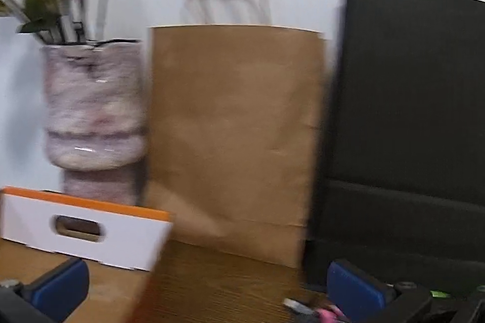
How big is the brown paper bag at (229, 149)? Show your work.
Physical size ~ 26.5 cm
Endpoints: (221, 250), (240, 25)
Apparent size = sqrt((240 - 221)**2 + (250 - 25)**2) = 226 px
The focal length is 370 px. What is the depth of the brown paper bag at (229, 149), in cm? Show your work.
Depth = focal length * physical size / apparent size = 370 * 26.5 / 226 = 43.4 cm
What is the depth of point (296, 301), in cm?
34.3
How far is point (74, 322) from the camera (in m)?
0.312
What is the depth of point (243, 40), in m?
0.385
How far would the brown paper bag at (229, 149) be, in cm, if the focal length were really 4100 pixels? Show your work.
Depth = focal length * physical size / apparent size = 4100 * 26.5 / 226 = 480.8 cm
